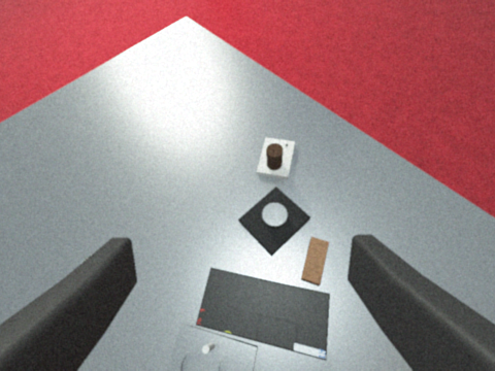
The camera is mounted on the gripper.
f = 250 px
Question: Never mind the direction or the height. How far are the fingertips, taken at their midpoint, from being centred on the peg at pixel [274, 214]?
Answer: ~3.8 inches

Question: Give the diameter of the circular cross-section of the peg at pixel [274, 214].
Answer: ~1.3 inches

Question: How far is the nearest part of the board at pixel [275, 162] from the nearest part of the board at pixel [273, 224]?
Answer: ~0.8 inches

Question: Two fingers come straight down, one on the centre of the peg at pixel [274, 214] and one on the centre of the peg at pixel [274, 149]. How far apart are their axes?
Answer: ~3.4 inches

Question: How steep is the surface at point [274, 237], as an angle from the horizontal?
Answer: ~0 degrees

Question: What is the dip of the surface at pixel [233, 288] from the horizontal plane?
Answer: ~0 degrees

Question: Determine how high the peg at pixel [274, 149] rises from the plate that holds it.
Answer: ~1.4 inches

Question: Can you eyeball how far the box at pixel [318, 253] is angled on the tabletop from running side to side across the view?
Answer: ~71 degrees

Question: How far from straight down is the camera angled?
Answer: ~28 degrees

